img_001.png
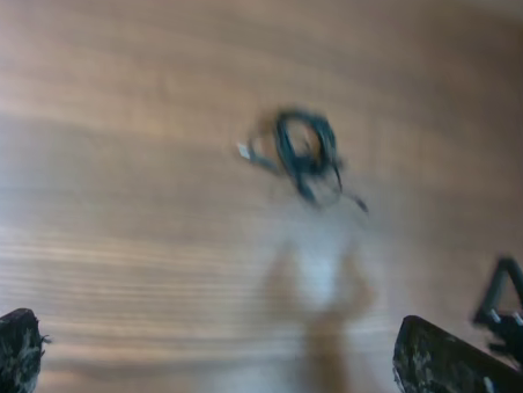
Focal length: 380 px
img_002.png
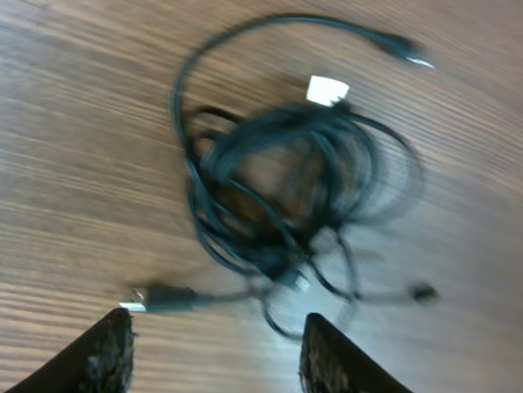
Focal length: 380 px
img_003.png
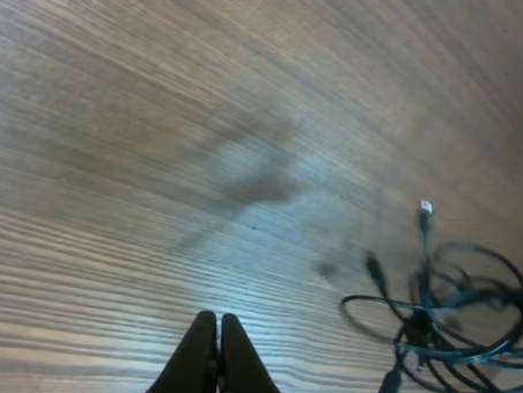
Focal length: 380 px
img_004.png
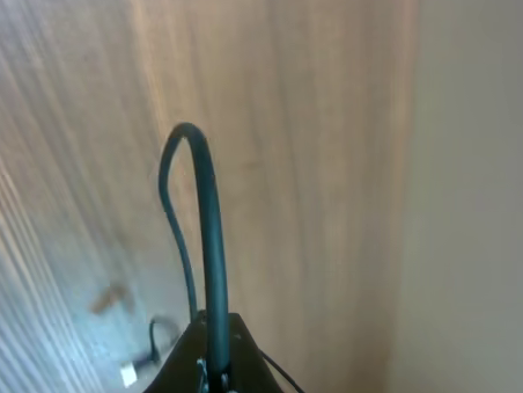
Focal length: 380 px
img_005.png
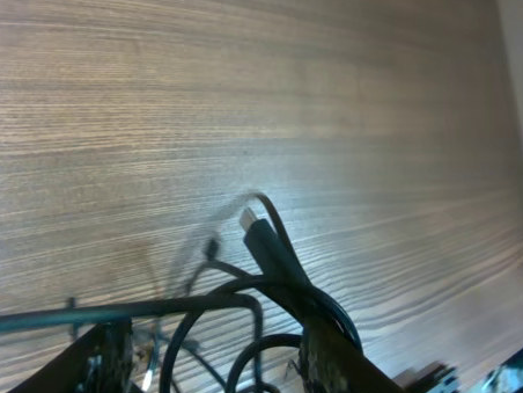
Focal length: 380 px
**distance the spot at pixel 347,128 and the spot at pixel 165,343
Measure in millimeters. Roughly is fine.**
345 mm

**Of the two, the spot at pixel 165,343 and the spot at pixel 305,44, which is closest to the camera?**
the spot at pixel 165,343

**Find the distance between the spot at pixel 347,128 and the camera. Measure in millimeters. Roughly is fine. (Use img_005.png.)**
506 mm

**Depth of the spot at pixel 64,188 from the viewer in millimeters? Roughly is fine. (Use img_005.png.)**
295 mm

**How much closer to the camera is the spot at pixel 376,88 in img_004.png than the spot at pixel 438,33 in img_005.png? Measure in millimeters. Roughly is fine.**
162 mm

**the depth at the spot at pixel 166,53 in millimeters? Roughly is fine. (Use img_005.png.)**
363 mm

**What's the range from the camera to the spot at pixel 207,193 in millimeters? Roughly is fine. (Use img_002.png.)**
196 mm

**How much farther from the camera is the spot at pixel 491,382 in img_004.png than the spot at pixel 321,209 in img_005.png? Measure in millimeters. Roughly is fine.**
192 mm

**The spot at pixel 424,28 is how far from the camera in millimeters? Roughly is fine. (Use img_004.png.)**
501 mm

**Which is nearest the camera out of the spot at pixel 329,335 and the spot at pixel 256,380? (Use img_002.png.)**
the spot at pixel 329,335

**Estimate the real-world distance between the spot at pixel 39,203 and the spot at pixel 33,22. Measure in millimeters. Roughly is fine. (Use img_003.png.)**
119 mm

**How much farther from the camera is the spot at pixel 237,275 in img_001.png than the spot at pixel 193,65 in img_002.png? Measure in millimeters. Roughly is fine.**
290 mm

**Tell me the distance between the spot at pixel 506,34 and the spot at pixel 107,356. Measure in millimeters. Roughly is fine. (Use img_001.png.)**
953 mm

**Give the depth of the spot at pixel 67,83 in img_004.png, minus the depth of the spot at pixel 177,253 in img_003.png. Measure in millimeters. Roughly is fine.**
-64 mm

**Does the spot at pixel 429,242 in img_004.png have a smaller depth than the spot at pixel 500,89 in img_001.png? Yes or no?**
yes

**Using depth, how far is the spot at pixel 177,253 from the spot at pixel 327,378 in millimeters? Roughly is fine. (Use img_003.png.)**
317 mm

